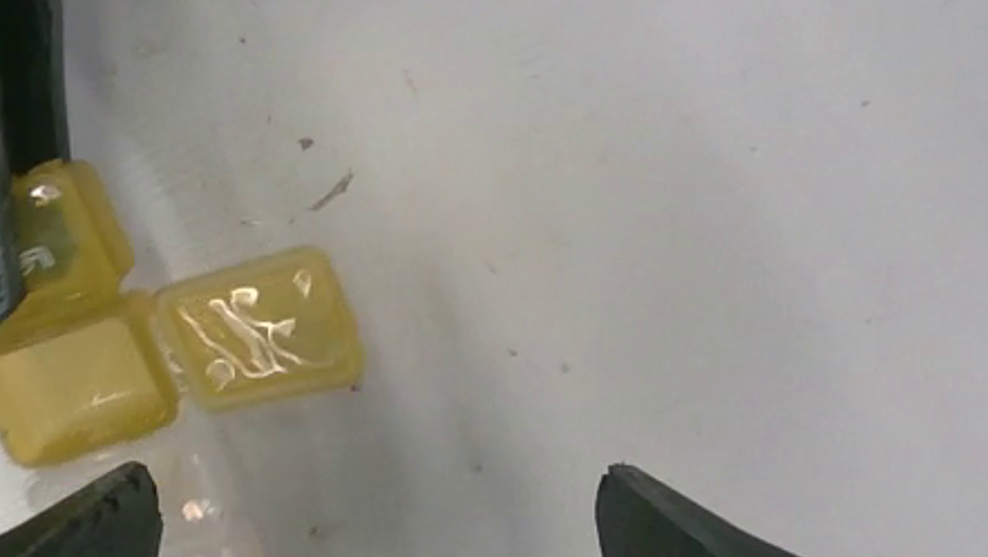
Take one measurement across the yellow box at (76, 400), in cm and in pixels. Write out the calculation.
Actual size ≈ 2.6 cm
Edges: (56, 329), (91, 449)
Apparent size = √((91 - 56)² + (449 - 329)²) = 125 px
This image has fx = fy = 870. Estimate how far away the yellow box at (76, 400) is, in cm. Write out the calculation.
Depth = focal length · actual size / apparent size = 870 · 2.6 / 125 = 18.1 cm
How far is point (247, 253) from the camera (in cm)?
25.0
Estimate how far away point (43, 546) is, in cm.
10.3
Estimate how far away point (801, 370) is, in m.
0.269
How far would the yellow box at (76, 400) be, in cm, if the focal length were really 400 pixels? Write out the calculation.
Depth = focal length · actual size / apparent size = 400 · 2.6 / 125 = 8.3 cm
